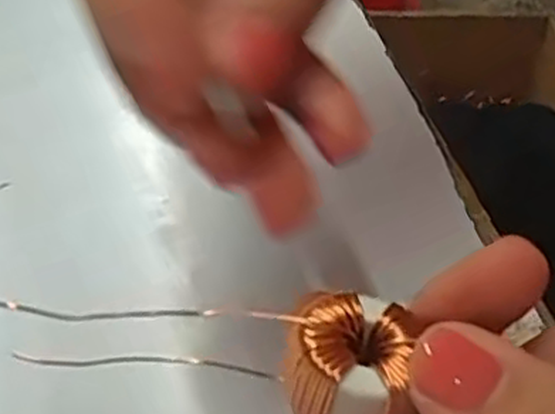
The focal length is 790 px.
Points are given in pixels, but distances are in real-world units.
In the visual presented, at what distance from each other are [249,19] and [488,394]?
70 millimetres

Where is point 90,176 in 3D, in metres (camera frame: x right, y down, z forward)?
(-0.051, -0.008, 0.213)

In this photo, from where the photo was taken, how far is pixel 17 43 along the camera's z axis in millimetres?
247

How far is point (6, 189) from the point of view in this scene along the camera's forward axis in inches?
8.62

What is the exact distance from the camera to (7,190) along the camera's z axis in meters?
0.219

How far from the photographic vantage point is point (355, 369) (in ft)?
0.424

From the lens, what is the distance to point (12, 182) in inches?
8.64

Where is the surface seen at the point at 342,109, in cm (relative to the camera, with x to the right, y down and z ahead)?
(1.2, -1.7, 14.2)

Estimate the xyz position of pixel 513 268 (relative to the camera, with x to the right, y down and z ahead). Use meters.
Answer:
(0.039, 0.010, 0.134)

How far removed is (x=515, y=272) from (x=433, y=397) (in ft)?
0.086

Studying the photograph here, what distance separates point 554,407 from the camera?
118mm

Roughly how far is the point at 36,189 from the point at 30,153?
0.46 inches

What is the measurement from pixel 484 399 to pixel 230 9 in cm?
7.3

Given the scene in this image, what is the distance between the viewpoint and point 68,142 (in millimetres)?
218

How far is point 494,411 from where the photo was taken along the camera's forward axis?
0.120m

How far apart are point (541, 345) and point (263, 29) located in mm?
71

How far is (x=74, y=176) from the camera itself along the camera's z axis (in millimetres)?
214
